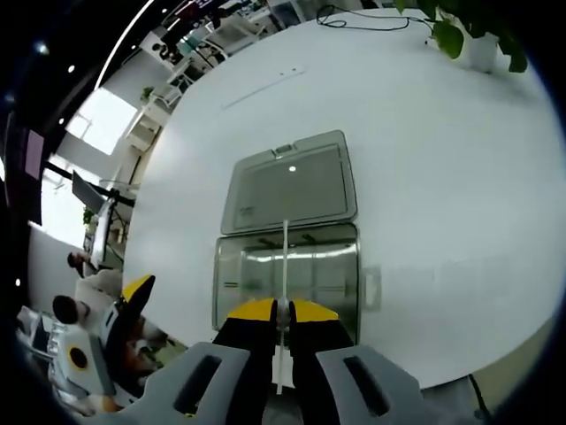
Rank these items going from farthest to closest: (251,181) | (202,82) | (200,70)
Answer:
1. (200,70)
2. (202,82)
3. (251,181)

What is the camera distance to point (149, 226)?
448mm

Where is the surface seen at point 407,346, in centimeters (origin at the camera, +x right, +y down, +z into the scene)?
(12.6, 13.3, 12.4)

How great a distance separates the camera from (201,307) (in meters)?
0.263

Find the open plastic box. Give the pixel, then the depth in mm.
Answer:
[352, 232], 153 mm

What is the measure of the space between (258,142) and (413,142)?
25.0cm

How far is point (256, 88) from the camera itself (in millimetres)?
396

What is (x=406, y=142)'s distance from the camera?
18.8cm

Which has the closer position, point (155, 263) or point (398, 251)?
point (398, 251)

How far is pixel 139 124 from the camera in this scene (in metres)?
3.014

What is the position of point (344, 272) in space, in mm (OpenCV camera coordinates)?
(64, 58, 183)

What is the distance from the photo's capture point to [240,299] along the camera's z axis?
0.229m

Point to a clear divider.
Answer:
[285,253]

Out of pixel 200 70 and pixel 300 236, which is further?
pixel 200 70

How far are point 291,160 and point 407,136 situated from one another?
0.525 feet

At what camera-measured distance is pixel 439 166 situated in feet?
0.524

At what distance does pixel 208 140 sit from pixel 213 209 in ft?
0.694

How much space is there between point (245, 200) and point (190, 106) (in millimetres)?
684

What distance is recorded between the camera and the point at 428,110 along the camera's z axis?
0.179m
